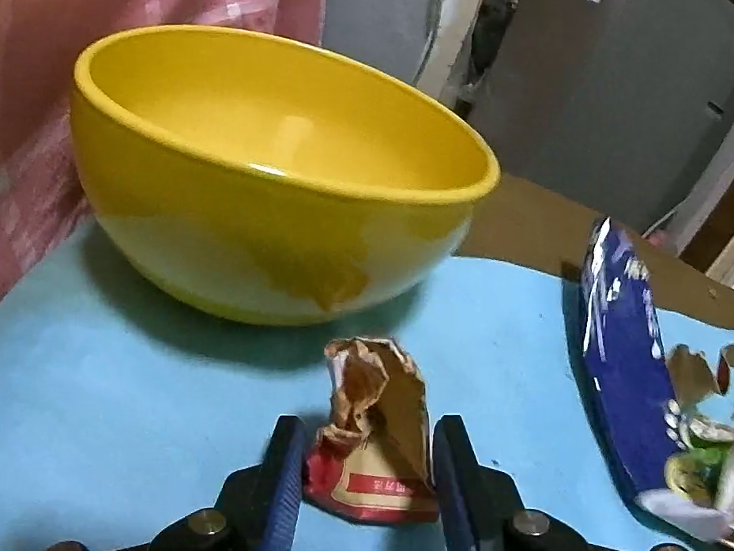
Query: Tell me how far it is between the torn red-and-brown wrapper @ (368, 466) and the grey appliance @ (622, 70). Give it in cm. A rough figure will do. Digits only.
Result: 110
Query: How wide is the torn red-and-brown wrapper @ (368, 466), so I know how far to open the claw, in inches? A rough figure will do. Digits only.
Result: 1
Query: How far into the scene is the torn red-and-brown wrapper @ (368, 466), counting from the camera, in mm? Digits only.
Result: 117
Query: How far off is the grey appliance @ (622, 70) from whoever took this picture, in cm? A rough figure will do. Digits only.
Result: 87
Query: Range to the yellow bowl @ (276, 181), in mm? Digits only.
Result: 99
